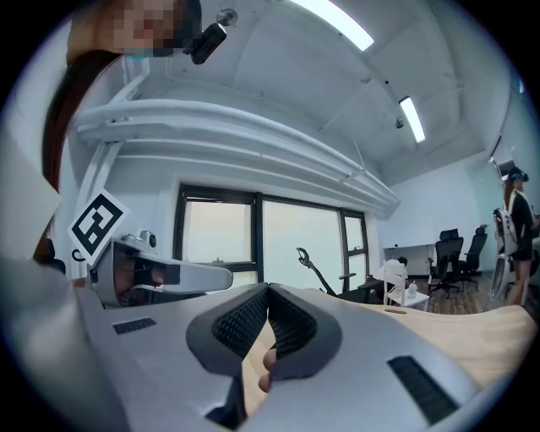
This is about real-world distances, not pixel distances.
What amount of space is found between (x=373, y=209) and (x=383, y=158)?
5.534ft

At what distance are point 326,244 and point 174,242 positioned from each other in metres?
2.153

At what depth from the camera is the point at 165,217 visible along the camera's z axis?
861mm

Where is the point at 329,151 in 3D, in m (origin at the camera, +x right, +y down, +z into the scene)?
(0.601, -0.659, 1.150)

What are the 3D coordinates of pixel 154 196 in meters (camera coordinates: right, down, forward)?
(-0.976, -0.169, 0.851)

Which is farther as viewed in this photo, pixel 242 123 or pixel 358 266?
pixel 358 266

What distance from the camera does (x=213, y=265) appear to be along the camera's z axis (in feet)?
4.009

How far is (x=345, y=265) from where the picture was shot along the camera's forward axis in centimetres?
208.2

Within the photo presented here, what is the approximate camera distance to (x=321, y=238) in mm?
2015

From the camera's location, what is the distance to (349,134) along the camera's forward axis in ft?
7.145

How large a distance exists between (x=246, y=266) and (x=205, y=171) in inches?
42.84

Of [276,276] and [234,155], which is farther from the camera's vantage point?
[276,276]

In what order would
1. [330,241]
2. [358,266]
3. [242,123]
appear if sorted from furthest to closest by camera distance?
[358,266]
[330,241]
[242,123]

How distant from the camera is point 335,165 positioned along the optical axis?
54.18 inches

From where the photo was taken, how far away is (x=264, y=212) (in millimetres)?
1639

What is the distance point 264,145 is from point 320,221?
1550 millimetres

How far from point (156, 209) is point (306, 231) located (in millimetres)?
1849

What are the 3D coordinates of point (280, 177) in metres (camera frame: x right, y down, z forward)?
(0.130, -0.461, 1.467)

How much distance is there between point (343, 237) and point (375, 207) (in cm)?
133.7

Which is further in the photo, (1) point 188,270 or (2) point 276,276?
(2) point 276,276

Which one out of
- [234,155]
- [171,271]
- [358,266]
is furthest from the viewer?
[358,266]

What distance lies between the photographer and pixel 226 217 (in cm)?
141.2

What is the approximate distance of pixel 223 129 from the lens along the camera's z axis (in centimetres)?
89.5
